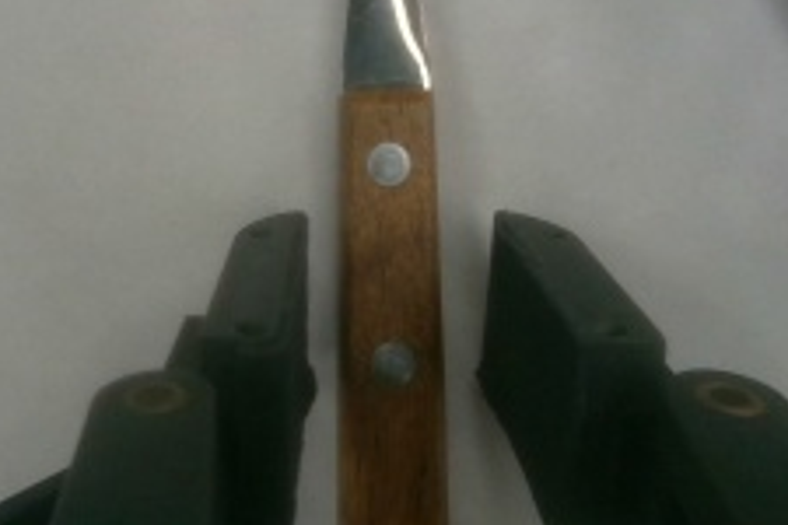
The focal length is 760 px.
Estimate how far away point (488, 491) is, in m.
0.112
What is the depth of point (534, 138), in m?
0.115
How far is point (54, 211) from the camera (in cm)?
11.8
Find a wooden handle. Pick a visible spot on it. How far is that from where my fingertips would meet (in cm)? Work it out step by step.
Where the fingertips would meet: pixel (391, 265), depth ≈ 11.2 cm
Wooden handle: pixel (390, 407), depth ≈ 8.7 cm
Ahead = object depth − fingertip depth = 8.7 − 11.2 = -2.5 cm
Right of the fingertips ≈ -0.2 cm
Down from the fingertips ≈ 1.5 cm
Total distance = √(ahead² + right² + down²) = √((-2.5)² + (-0.2)² + 1.5²) = 2.9 cm
